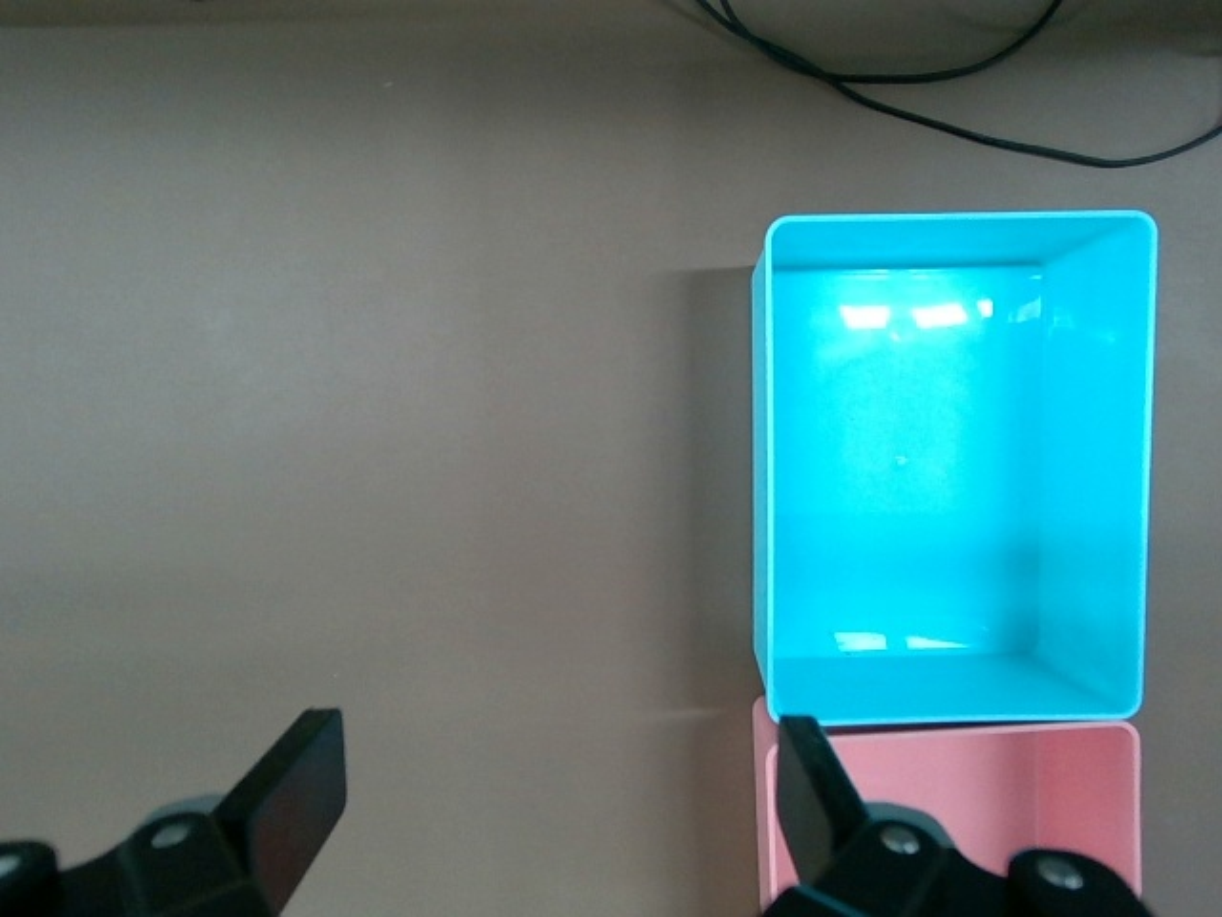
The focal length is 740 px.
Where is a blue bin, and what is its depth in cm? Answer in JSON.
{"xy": [957, 362], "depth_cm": 55.5}
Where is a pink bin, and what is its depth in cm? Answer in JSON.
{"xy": [1007, 788], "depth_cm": 57.1}
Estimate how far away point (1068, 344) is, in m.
0.527
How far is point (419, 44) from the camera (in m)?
0.542
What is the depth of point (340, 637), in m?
0.571
